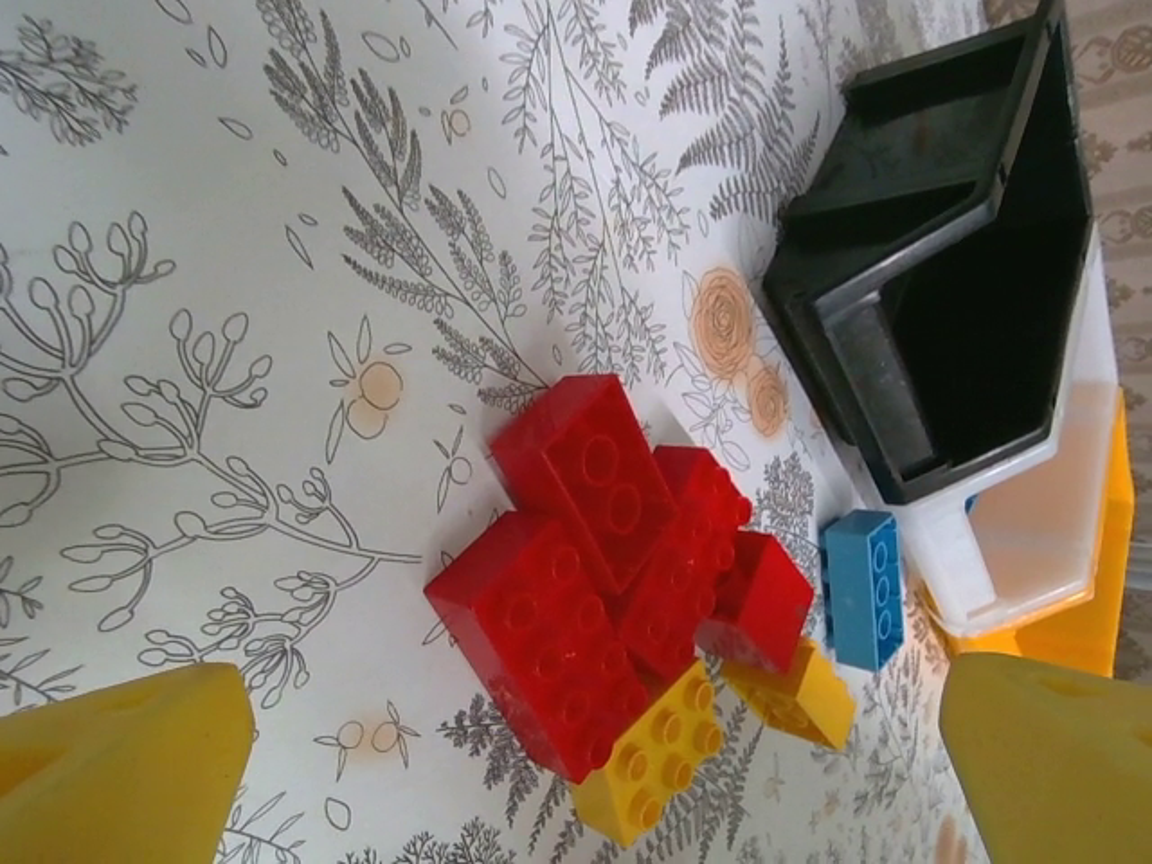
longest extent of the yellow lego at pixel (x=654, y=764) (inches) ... 2.0
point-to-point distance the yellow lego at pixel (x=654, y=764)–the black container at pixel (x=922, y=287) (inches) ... 11.0
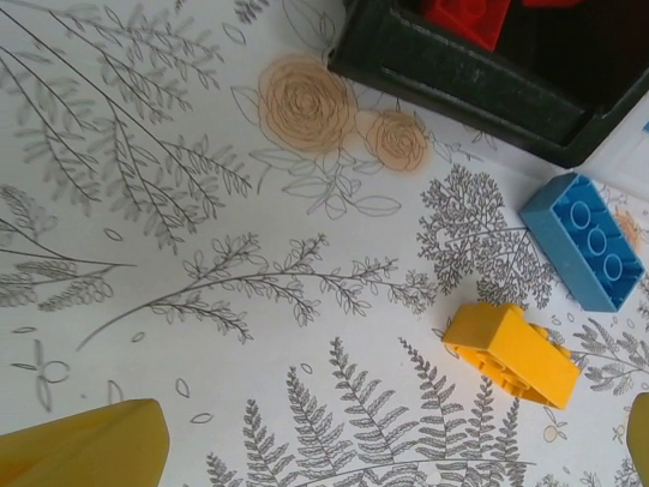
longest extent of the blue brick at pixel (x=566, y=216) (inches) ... 2.6
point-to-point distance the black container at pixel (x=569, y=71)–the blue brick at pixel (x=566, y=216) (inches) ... 2.6
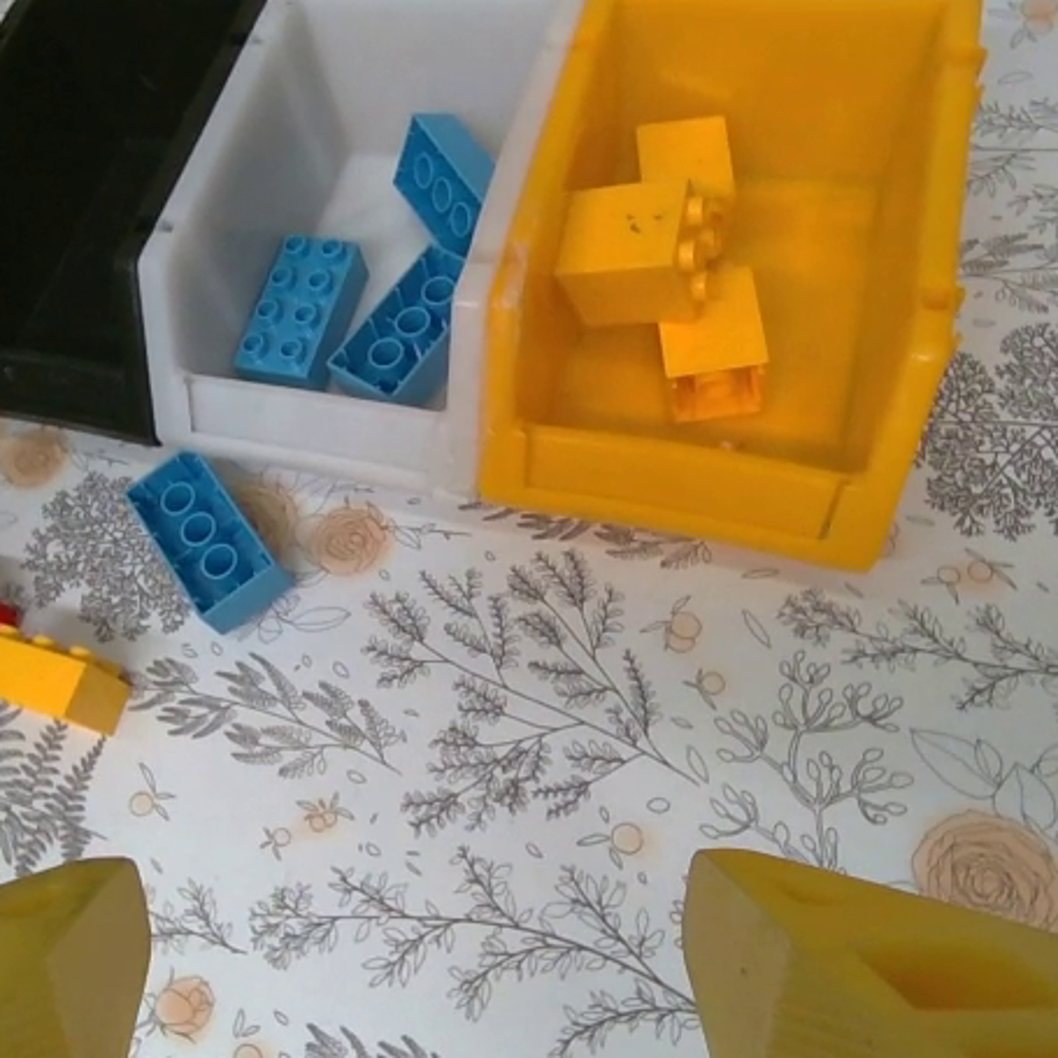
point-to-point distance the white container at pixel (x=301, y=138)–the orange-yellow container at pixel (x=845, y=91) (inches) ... 8.0
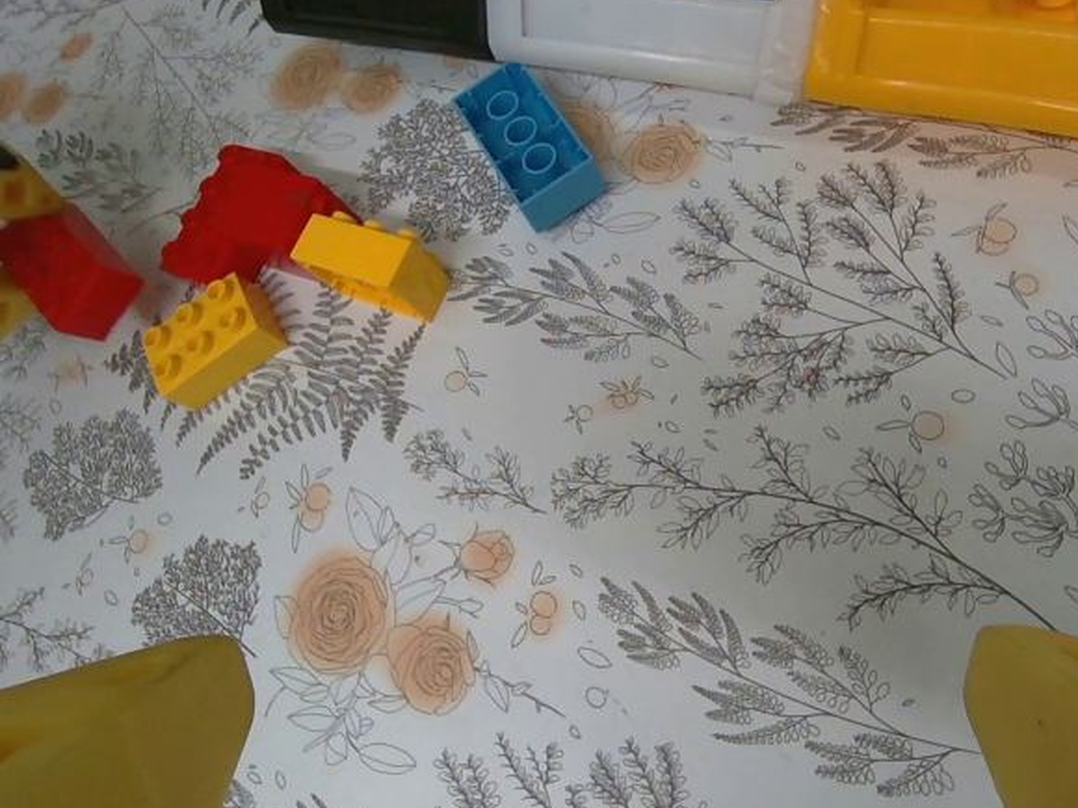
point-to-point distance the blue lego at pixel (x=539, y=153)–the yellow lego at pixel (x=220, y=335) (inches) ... 5.6
